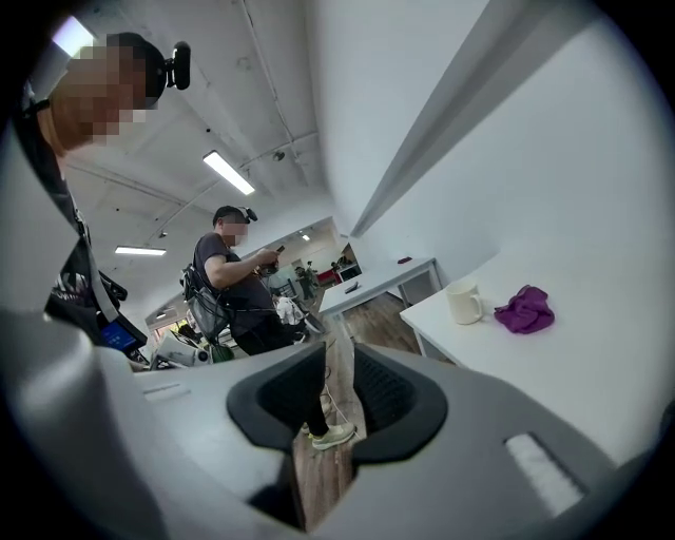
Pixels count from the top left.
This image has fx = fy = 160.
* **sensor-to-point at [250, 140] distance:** 1.8 m.
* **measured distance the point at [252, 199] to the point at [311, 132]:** 2.3 m.
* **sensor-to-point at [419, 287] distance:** 1.6 m.
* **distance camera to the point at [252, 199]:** 3.5 m.
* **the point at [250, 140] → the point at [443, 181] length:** 2.6 m.
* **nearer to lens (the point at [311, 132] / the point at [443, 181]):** The point at [443, 181].
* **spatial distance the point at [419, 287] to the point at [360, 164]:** 1.4 m.
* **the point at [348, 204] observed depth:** 2.4 m.
